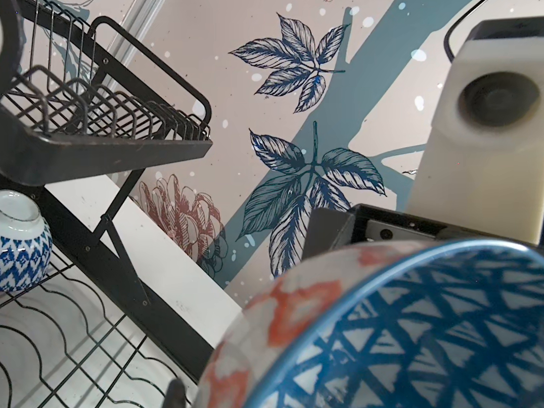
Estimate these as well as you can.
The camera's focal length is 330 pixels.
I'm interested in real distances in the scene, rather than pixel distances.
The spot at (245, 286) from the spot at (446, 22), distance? 58.7 centimetres
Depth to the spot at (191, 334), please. 39.1 centimetres
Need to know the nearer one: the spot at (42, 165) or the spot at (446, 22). the spot at (42, 165)
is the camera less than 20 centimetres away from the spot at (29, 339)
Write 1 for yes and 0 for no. 0
